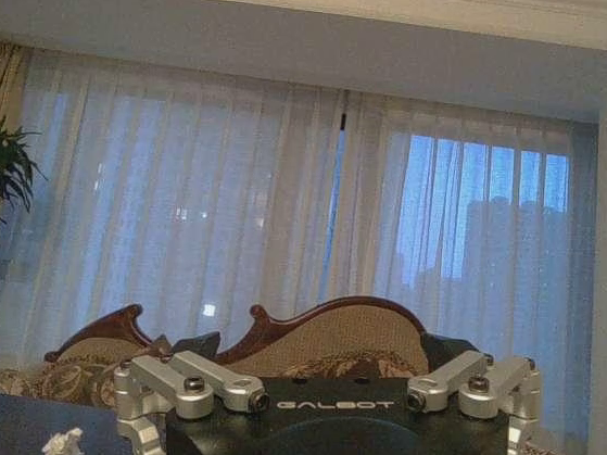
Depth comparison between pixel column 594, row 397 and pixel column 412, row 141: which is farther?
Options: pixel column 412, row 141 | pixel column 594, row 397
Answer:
pixel column 412, row 141
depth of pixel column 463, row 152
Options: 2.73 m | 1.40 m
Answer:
2.73 m
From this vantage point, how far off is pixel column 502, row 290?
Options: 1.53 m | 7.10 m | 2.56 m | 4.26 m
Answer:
2.56 m
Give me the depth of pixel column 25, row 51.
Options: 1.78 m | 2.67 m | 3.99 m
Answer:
2.67 m
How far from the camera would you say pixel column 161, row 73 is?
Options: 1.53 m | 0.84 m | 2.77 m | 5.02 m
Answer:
2.77 m
